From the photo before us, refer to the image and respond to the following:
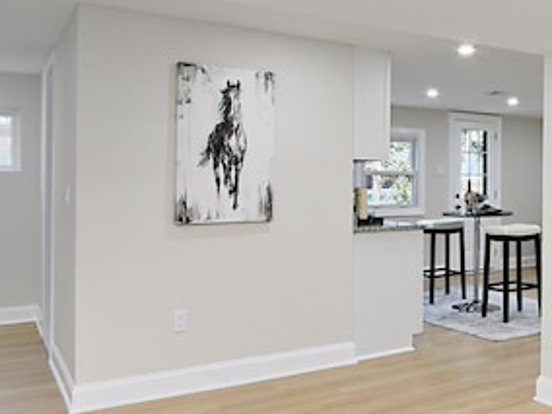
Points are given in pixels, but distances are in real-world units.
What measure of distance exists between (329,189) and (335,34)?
985 millimetres

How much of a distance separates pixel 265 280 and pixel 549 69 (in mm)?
2115

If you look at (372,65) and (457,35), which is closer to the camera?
(457,35)

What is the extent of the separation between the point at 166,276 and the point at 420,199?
5.01 meters

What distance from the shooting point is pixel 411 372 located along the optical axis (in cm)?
398

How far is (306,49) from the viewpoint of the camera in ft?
13.6

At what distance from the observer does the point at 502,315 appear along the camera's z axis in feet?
18.0

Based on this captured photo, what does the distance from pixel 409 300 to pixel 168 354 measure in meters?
1.79

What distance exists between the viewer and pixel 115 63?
144 inches

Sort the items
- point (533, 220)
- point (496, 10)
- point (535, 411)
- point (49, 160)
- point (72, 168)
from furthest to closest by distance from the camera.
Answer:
point (533, 220)
point (49, 160)
point (72, 168)
point (535, 411)
point (496, 10)

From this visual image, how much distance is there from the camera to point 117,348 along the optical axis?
3.64 metres

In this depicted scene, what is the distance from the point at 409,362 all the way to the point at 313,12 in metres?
2.46

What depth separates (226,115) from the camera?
12.7 feet

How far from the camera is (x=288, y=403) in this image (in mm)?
3499

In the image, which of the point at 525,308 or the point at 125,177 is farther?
the point at 525,308

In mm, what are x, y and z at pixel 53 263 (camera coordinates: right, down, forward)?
(-1479, 400, 4670)

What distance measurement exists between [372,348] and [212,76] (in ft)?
6.95

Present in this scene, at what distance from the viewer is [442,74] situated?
18.1 ft

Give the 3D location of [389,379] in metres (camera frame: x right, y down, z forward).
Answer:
(0.72, 1.09, 3.83)

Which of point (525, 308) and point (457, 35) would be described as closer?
point (457, 35)

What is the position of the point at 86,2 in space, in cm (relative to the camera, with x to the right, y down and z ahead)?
(-94, -104, 356)

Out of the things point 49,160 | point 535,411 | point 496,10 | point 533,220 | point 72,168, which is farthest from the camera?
point 533,220

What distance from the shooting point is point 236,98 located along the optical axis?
390cm
